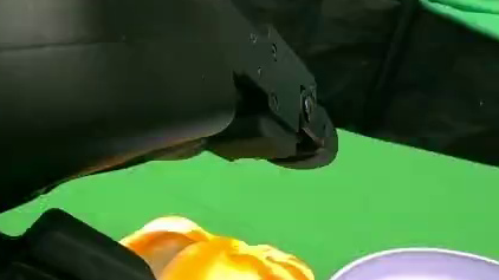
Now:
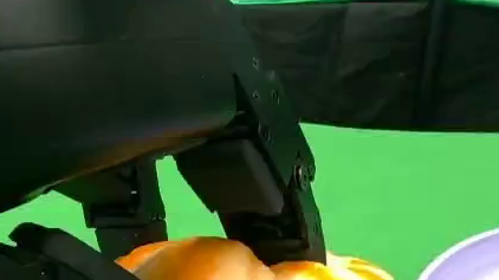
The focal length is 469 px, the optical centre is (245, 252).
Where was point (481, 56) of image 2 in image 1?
[435, 62]
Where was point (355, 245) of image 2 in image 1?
[295, 240]
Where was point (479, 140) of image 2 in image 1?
[410, 154]
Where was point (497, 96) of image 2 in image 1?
[440, 101]
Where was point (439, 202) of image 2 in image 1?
[364, 212]
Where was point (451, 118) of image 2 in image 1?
[398, 112]
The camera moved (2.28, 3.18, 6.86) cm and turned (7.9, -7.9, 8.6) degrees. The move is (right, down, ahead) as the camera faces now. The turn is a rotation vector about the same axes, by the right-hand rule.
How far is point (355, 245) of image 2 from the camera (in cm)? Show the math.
Same point in image 1: (295, 240)
Lens distortion: small
Without the rotation = (295, 240) rotated by (-7.9, 7.9, -8.6) degrees = (365, 293)
Shift in y = 293 − 245 = 48 px
Pixels from centre = 293 − 252 = 41 px
Depth = (focal length × move down − pixels from centre × move ahead) / shift = (469 × 3.18 − 41 × 6.86) / 48 = (1491.42 − 281.26) / 48 = 1210.16 / 48 = 25.2 cm
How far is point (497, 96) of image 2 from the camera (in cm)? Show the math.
Same point in image 1: (440, 101)
Lens distortion: small
Without the rotation = (440, 101) rotated by (-7.9, 7.9, -8.6) degrees = (490, 130)
Shift in y = 130 − 96 = 34 px
Pixels from centre = 130 − 252 = -122 px
Depth = (focal length × move down − pixels from centre × move ahead) / shift = (469 × 3.18 − (-122) × 6.86) / 34 = (1491.42 − (-836.92)) / 34 = 2328.34 / 34 = 68.5 cm
